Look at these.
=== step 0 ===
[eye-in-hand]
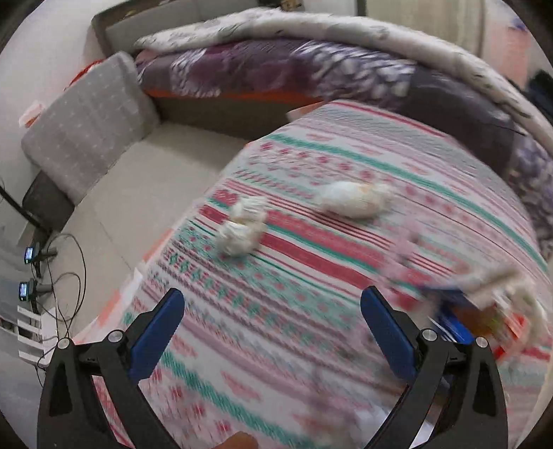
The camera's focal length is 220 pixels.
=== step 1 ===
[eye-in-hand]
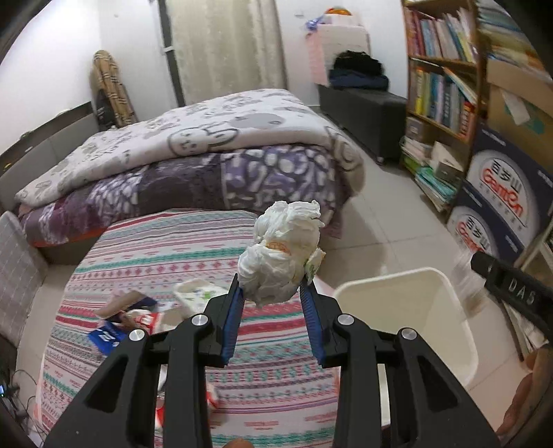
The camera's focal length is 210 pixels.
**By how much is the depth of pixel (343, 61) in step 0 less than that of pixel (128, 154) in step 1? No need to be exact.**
0.21 metres

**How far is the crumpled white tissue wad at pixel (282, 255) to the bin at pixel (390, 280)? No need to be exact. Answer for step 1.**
roughly 0.28 metres

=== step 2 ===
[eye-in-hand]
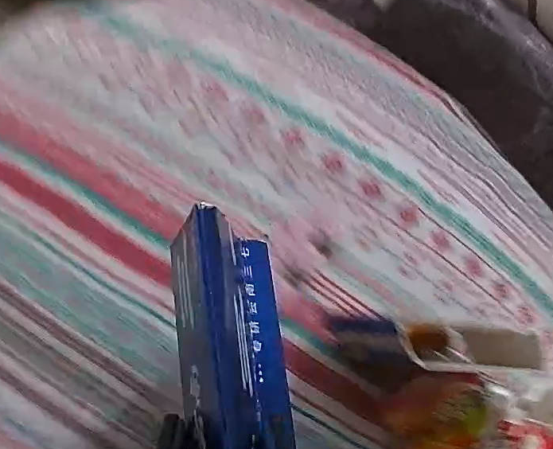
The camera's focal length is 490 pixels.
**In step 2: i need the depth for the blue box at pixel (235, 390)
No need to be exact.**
roughly 0.10 metres

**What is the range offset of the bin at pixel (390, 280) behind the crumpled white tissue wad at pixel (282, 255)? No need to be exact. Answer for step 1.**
roughly 0.20 metres

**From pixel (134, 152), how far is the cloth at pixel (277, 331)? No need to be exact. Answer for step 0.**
roughly 1.10 metres

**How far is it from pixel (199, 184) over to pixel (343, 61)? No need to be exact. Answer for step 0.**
roughly 0.54 metres

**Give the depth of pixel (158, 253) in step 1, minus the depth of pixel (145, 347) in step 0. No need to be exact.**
0.32 metres

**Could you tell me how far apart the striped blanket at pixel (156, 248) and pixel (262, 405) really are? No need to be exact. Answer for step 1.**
roughly 0.36 metres

